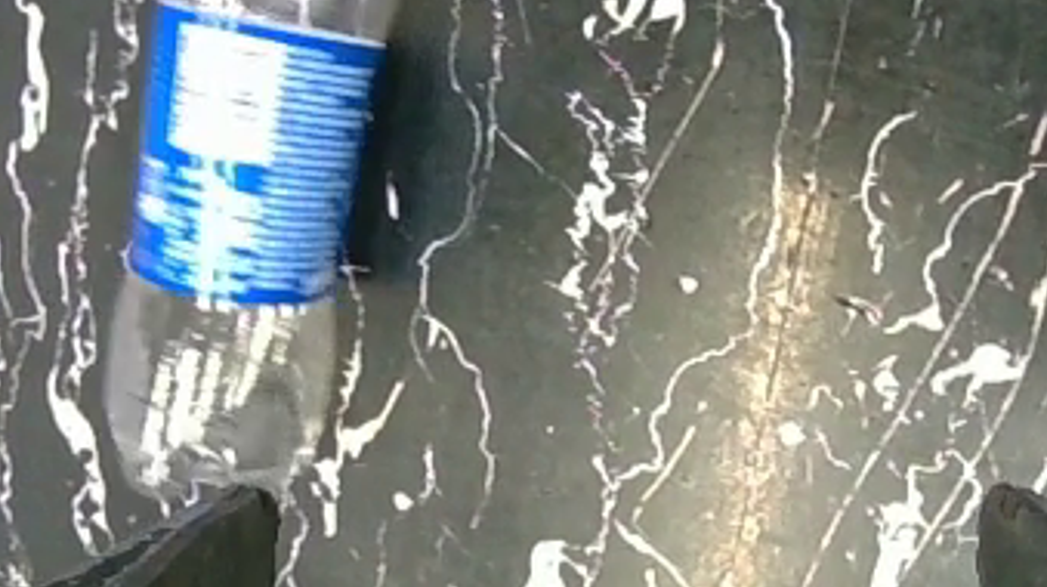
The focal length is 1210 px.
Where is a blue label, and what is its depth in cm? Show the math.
Position in the image: (251, 103)
Edges: (219, 299), (270, 26)
Size in the image = sqrt((270 - 219)**2 + (299 - 26)**2) = 278 px
Actual size ~ 7.7 cm
Depth = focal length * actual size / size in the image = 1210 * 7.7 / 278 = 33.5 cm
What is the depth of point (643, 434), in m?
0.345
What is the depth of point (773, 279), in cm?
31.9
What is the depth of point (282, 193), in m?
0.333
